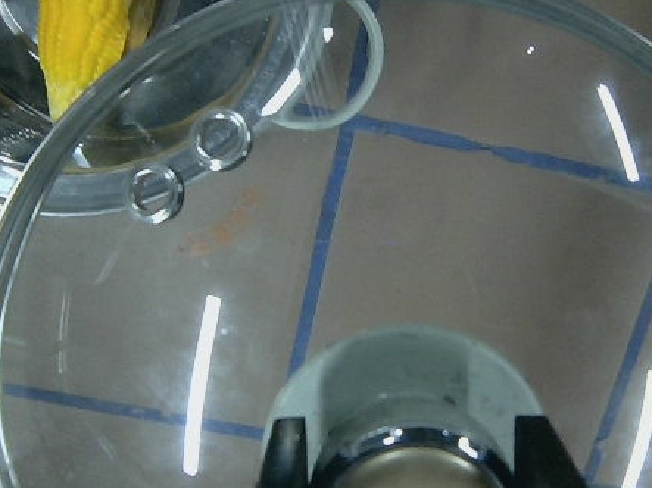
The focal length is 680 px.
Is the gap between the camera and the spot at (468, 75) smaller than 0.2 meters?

no

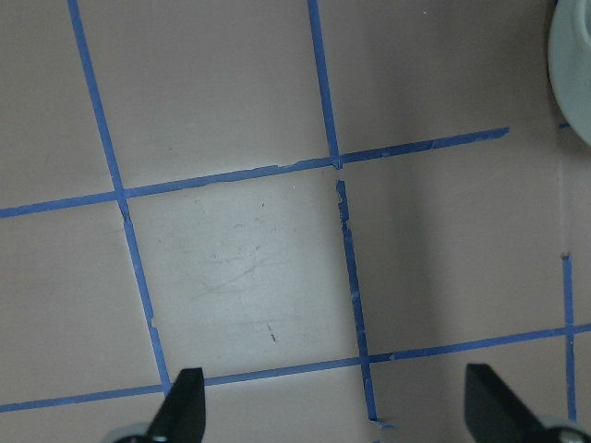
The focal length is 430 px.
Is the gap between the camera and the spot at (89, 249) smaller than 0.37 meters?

no

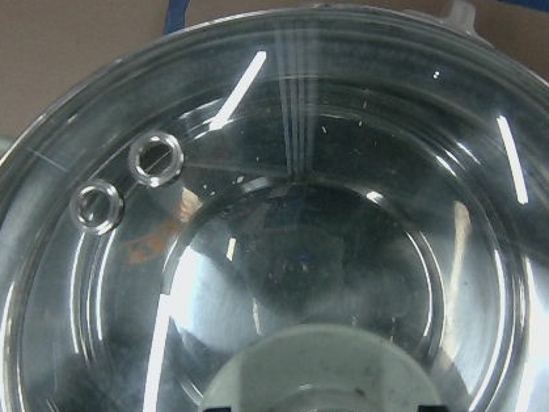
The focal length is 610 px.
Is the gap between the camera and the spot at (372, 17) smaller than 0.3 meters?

yes

